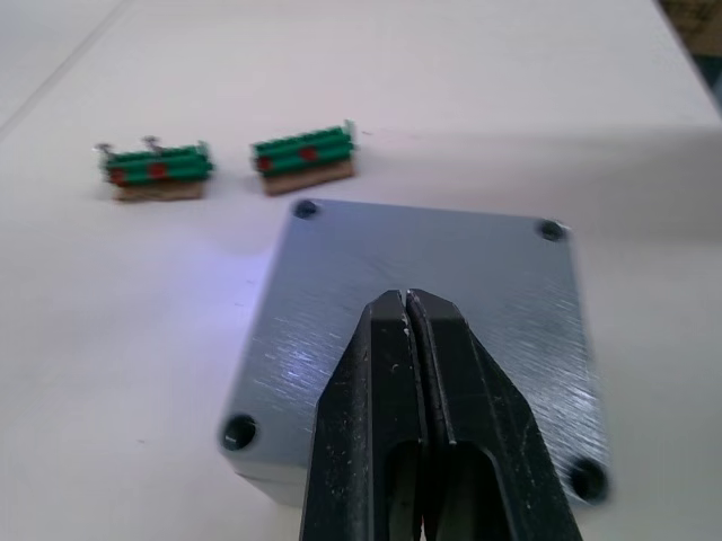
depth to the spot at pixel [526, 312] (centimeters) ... 10.6
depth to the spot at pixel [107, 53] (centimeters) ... 28.1
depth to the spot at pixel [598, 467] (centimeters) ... 8.9
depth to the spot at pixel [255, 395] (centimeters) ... 9.8
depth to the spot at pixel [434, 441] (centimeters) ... 6.1
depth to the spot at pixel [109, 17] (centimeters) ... 30.9
